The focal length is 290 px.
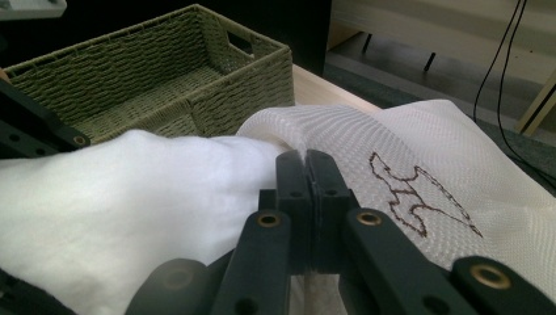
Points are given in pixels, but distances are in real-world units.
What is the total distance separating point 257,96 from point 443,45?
51.71 inches

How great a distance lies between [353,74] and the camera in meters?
1.725

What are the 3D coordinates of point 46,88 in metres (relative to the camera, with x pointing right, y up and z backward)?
(-0.356, 0.105, -0.435)

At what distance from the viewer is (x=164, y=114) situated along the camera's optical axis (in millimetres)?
298

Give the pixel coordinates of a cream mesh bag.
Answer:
(420, 151)

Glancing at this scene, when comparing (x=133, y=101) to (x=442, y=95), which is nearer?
(x=133, y=101)

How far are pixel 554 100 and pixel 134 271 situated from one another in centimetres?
155.0

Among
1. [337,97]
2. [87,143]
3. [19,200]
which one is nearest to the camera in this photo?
[19,200]

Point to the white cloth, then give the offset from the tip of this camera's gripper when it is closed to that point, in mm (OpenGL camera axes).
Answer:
[131, 197], offset (-65, -9, 2)

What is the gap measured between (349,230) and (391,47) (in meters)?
2.078

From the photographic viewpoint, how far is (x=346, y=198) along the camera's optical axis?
0.078 meters

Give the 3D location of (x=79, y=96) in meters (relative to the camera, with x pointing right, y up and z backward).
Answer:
(-0.328, 0.100, -0.468)

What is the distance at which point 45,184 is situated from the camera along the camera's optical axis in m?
0.105

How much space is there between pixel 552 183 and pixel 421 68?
879mm

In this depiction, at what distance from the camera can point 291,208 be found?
79 millimetres

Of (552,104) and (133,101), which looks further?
(552,104)

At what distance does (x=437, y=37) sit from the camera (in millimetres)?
1314

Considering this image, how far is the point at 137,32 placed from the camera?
0.475m

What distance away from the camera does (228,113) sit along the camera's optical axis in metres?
0.354
